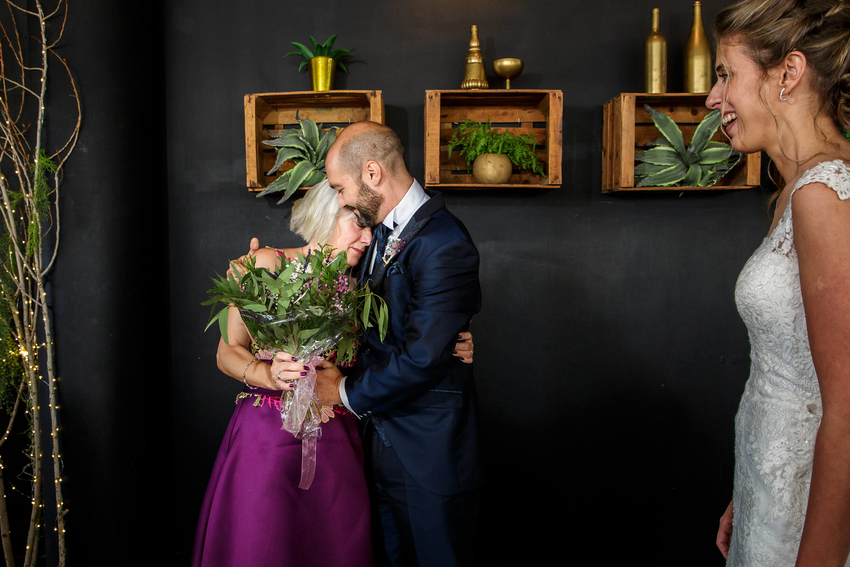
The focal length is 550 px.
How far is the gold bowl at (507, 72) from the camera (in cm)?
248.8
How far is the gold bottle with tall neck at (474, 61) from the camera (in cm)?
249.0
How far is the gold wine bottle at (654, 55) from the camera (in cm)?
246.1
